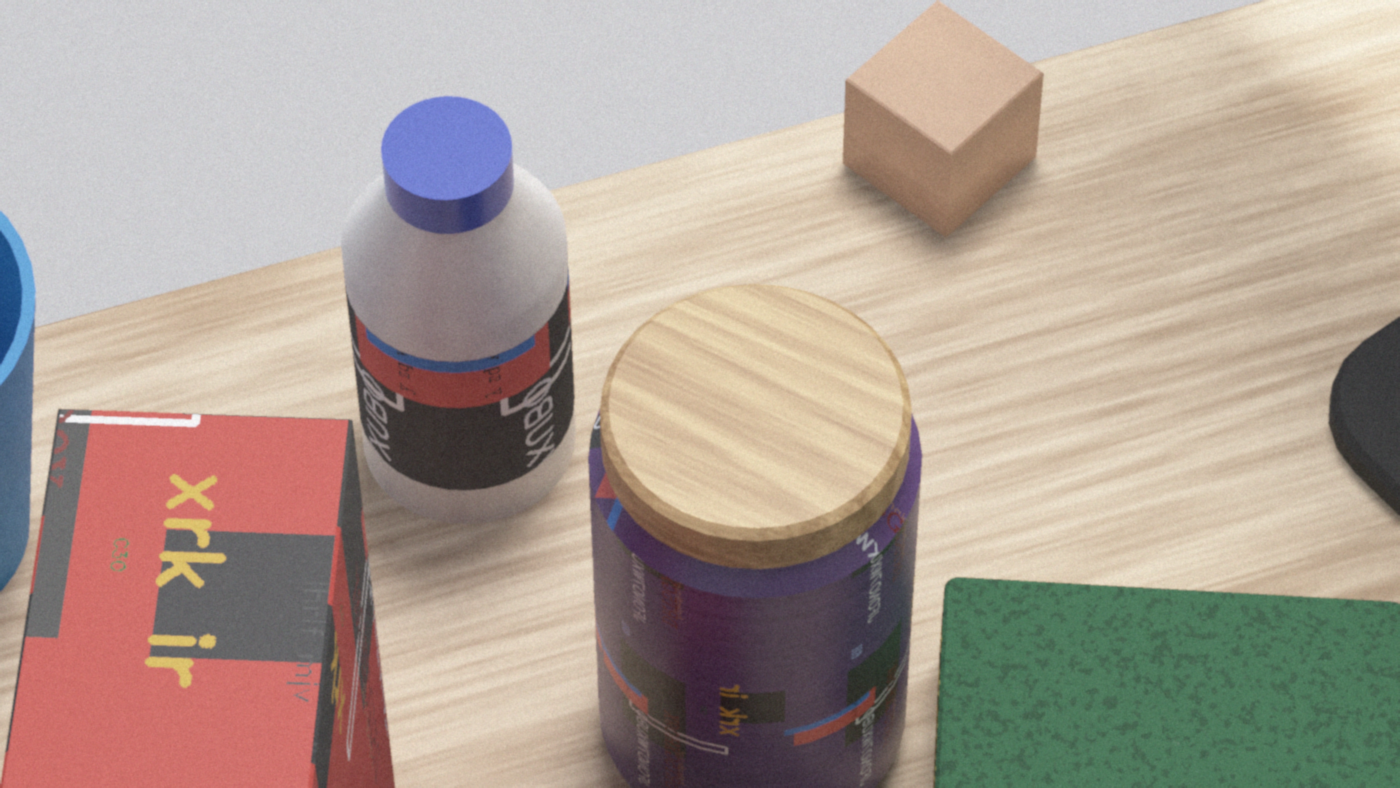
For this image, determine the depth of the spot at pixel x=898, y=358. Answer in centimeters. Roughly is fine. Tell me briefly.

116 cm, roughly.

Does the camera see the jar at x=754, y=545 from a shorter distance than the cube at x=942, y=118? Return a boolean.

True

Need depth of the bottle at x=460, y=319 from the camera. Answer in centimeters. Roughly is fine. Answer in a sentence.

The depth is 106 cm.

How far into the scene is the spot at pixel x=218, y=311, counting from the camera? Answer in centimeters. Roughly is fine. Answer in a sentence.

It's roughly 117 cm from the lens.

